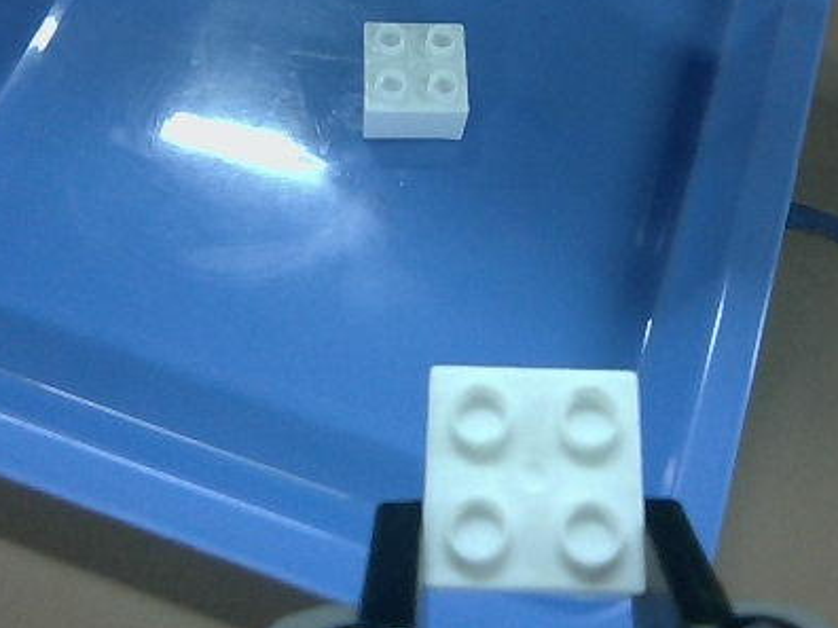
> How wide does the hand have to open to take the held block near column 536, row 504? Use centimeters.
3
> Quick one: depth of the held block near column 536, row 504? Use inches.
6
